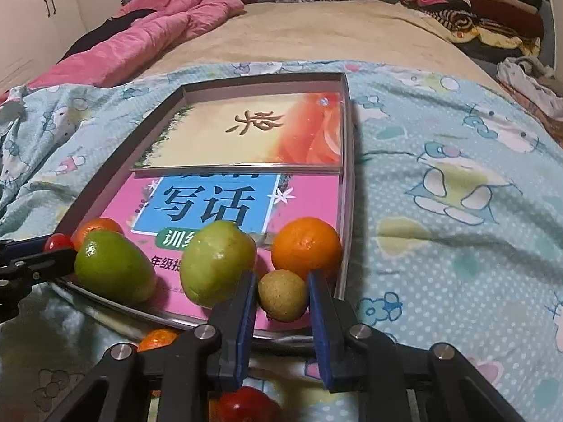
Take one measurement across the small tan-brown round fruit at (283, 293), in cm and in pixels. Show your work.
Real size ≈ 2.2 cm
Opposite edges: (283, 269), (283, 322)
Apparent size = 322 - 269 = 53 px
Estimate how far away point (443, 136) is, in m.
0.240
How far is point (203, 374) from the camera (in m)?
0.062
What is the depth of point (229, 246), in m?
0.136
